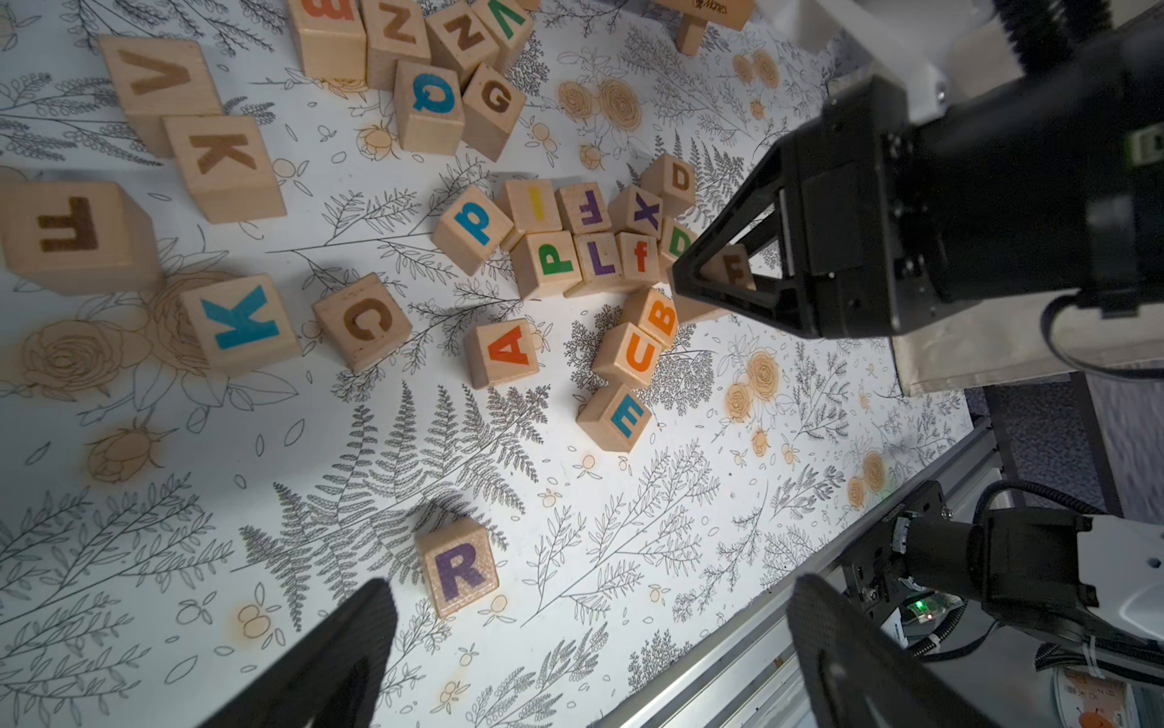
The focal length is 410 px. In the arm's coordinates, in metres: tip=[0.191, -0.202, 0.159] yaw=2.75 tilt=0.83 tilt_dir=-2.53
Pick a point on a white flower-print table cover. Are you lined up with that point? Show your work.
White flower-print table cover: pixel (208, 502)
Going straight down, the gripper lands at: (450, 513)
Error right in the image ≈ -0.101 m
Error up in the image ≈ 0.010 m
Image right, in the arm's axes = (cos(yaw), sin(yaw)) = (cos(2.75), sin(2.75)) = (-0.924, 0.382)
Image up, in the arm's axes = (-sin(yaw), cos(yaw)) = (-0.382, -0.924)
Move = error right * image right + error up * image up = -0.101 * (-0.924, 0.382) + 0.010 * (-0.382, -0.924) = (0.090, -0.048) m
New position = tip + move = (0.191, -0.202) + (0.090, -0.048) = (0.281, -0.250) m
Distance to move = sqrt(0.090^2 + (-0.048)^2) = 0.102 m
Lined up (within 0.02 m)? 0.102 >= 0.02, so no
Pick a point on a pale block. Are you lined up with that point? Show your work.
Pale block: pixel (361, 316)
Going straight down, the gripper lands at: (450, 513)
Error right in the image ≈ -0.051 m
Error up in the image ≈ 0.085 m
Image right, in the arm's axes = (cos(yaw), sin(yaw)) = (cos(2.75), sin(2.75)) = (-0.924, 0.382)
Image up, in the arm's axes = (-sin(yaw), cos(yaw)) = (-0.382, -0.924)
Move = error right * image right + error up * image up = -0.051 * (-0.924, 0.382) + 0.085 * (-0.382, -0.924) = (0.015, -0.098) m
New position = tip + move = (0.191, -0.202) + (0.015, -0.098) = (0.206, -0.300) m
Distance to move = sqrt(0.015^2 + (-0.098)^2) = 0.099 m
Lined up (within 0.02 m)? 0.099 >= 0.02, so no
